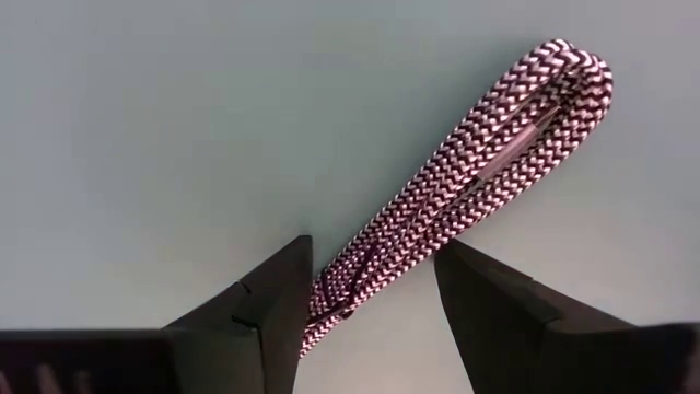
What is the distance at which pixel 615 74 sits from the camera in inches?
3.41

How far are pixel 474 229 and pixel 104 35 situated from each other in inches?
4.35

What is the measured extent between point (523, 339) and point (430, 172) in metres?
0.04

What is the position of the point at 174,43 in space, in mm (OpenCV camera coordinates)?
(-41, -36, 84)

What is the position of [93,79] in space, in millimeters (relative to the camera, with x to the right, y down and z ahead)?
(-63, -29, 88)

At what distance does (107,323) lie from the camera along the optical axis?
0.13 meters

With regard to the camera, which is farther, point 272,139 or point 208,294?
point 208,294

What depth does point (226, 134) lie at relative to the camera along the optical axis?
9.5cm

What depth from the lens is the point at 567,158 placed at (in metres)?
0.10

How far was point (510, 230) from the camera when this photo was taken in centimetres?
10.9

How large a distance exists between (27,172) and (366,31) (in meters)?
0.10

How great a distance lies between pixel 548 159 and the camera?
0.298 feet

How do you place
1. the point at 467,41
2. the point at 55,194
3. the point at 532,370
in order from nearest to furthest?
the point at 532,370 → the point at 467,41 → the point at 55,194

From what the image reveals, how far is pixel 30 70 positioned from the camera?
0.09 metres

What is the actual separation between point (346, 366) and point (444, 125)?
0.10 meters

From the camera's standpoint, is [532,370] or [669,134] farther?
[669,134]

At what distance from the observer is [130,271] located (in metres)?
0.12

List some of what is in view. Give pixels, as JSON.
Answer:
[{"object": "grey braided USB-C cable", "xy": [470, 153]}]
